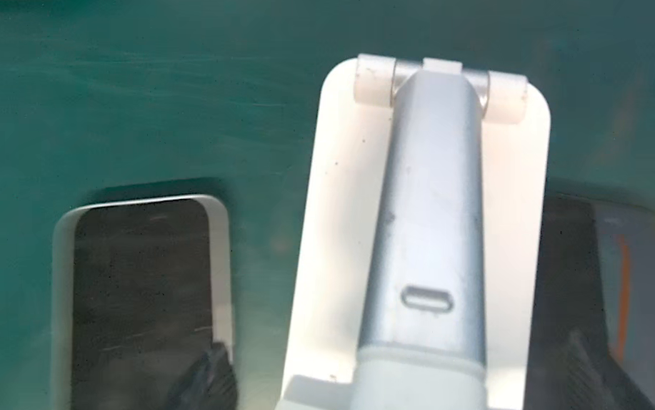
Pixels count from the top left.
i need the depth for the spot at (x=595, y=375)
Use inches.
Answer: 3.6 inches.
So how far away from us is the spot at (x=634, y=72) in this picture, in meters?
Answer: 0.233 meters.
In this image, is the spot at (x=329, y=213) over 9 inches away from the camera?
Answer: Nope.
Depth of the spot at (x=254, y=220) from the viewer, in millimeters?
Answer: 246 millimeters.
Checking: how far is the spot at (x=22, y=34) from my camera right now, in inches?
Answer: 10.0 inches.
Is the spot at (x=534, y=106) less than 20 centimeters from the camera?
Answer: Yep.
